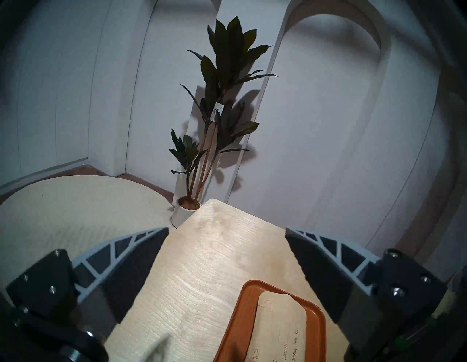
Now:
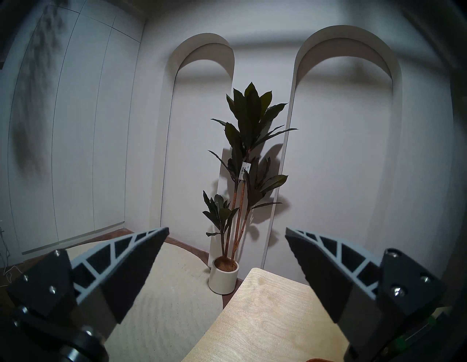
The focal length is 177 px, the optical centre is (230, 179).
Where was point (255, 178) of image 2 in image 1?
[227, 122]
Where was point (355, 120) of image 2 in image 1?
[335, 80]
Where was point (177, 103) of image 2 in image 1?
[152, 31]
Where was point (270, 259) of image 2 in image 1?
[231, 202]
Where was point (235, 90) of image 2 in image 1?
[218, 22]
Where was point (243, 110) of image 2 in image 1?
[224, 45]
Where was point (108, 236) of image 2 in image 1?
[71, 172]
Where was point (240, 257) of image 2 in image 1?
[204, 198]
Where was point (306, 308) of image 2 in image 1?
[253, 235]
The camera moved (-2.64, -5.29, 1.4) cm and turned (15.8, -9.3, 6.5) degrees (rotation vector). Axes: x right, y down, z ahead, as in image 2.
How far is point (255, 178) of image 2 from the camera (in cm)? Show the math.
Match in image 1: (227, 122)
Lens distortion: small
With the camera's turn undone = (227, 122) rotated by (-15.8, 9.3, -6.5) degrees = (252, 171)
Disparity in y = 171 - 178 = -7 px, too small to triangulate
Estimated depth ~ 127.3 cm
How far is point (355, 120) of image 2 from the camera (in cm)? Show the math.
Match in image 1: (335, 80)
Lens distortion: too large to triangulate
Estimated depth ~ 124.7 cm
